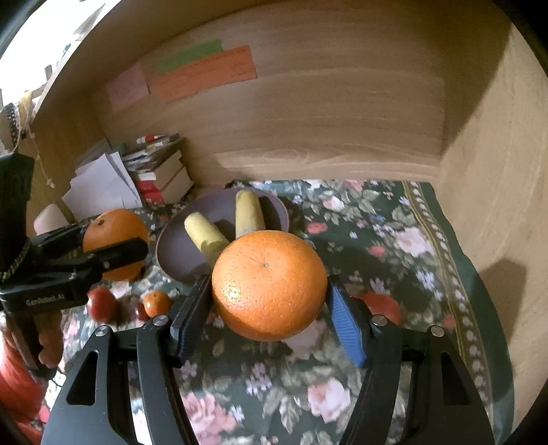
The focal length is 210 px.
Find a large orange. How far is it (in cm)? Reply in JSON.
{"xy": [269, 280], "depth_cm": 9.4}
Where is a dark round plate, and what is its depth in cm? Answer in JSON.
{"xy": [181, 260], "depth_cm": 27.0}
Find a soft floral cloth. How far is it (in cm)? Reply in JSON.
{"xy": [375, 233], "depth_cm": 25.1}
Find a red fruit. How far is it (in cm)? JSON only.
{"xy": [101, 305], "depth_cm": 18.8}
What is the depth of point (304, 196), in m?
0.35
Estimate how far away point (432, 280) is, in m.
0.18
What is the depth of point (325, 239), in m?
0.26
